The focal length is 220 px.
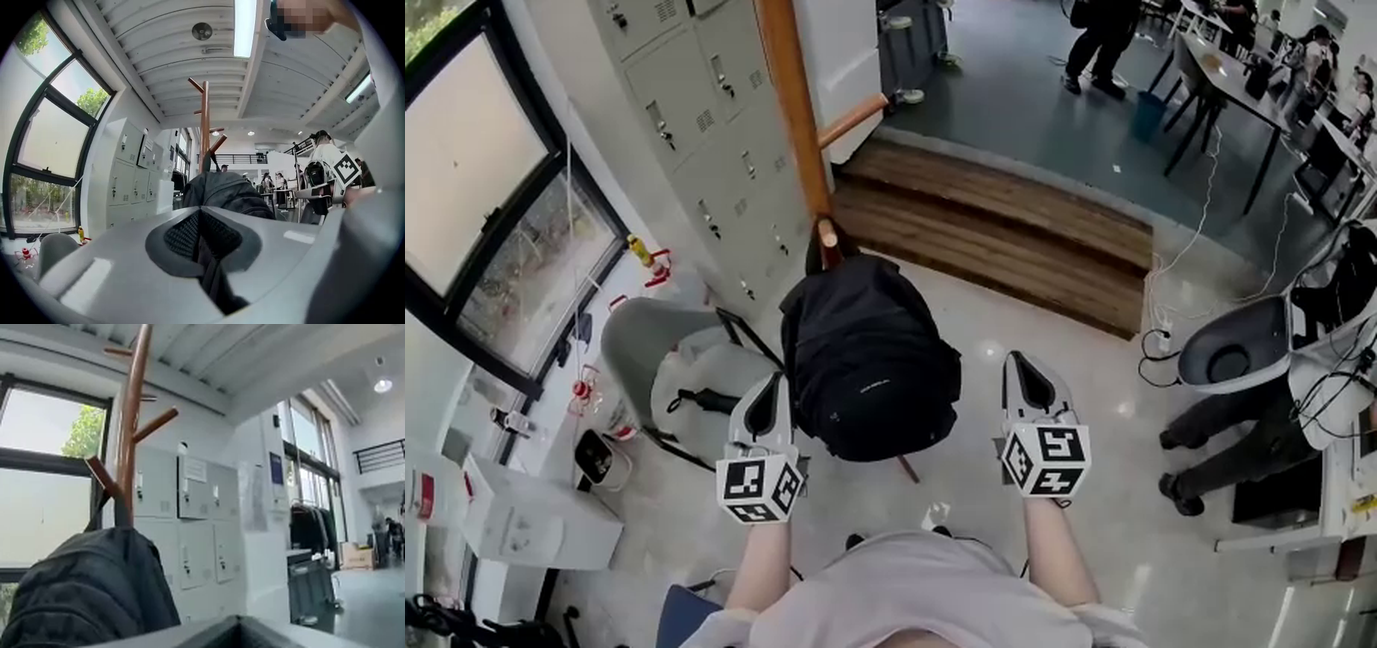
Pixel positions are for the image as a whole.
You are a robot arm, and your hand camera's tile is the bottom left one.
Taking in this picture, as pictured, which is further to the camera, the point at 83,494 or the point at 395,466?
the point at 395,466

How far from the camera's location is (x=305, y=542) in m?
2.902

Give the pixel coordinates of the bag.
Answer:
(88,586)

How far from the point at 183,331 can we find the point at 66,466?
1444mm

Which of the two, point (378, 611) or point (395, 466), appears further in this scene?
point (395, 466)

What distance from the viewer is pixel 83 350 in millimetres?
1571

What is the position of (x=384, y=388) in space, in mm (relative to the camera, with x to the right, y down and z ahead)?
(4080, -2414, 3833)

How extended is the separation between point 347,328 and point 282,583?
2.330 metres

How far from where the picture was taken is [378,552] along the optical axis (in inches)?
158.02

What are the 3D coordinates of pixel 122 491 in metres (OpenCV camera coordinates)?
(-0.130, 0.008, 0.355)

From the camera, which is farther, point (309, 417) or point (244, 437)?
point (309, 417)

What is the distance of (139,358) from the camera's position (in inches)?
17.04

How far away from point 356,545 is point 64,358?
5835mm

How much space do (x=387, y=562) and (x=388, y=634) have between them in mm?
3905

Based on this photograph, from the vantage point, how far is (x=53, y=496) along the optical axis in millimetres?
1588

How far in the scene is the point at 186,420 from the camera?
2201 mm

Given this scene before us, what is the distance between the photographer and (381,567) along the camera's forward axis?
12.278 feet

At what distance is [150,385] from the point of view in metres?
2.020
